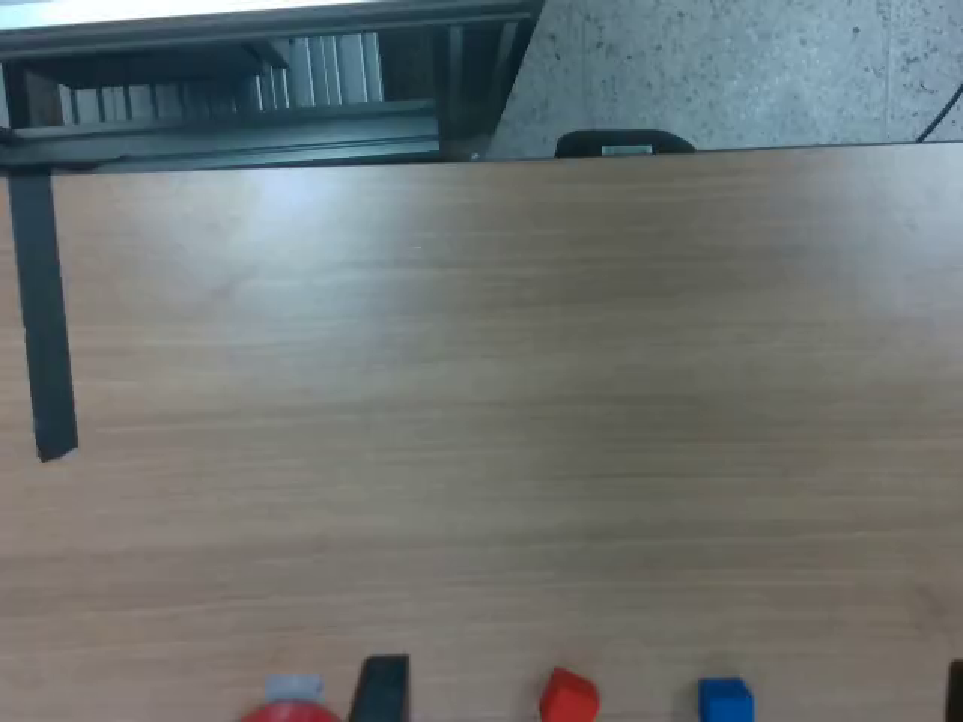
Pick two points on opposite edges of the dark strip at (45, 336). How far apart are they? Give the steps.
Actual size ≈ 15.6 cm
Endpoints: (28, 173), (58, 456)
Apparent size = √((58 − 28)² + (456 − 173)²) = 285 px
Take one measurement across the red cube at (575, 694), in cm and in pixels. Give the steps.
Actual size ≈ 3.2 cm
Endpoints: (542, 694), (598, 694)
Apparent size = 598 − 542 = 56 px
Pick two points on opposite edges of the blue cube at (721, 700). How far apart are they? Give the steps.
Actual size ≈ 3.1 cm
Endpoints: (698, 700), (753, 700)
Apparent size = 753 − 698 = 55 px
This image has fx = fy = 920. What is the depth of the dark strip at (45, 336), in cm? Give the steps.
Depth = focal length × actual size / apparent size = 920 × 15.6 / 285 = 50.4 cm
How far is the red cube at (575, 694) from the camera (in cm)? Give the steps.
Depth = focal length × actual size / apparent size = 920 × 3.2 / 56 = 52.6 cm
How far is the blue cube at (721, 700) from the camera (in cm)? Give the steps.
Depth = focal length × actual size / apparent size = 920 × 3.1 / 55 = 51.9 cm
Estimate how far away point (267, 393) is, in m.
0.521
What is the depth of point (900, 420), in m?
0.535
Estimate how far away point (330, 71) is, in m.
1.026
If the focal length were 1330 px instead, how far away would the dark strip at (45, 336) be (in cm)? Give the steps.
Depth = focal length × actual size / apparent size = 1330 × 15.6 / 285 = 72.8 cm
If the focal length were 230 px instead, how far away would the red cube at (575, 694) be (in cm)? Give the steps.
Depth = focal length × actual size / apparent size = 230 × 3.2 / 56 = 13.1 cm
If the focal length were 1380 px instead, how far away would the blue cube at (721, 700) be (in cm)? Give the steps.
Depth = focal length × actual size / apparent size = 1380 × 3.1 / 55 = 77.8 cm
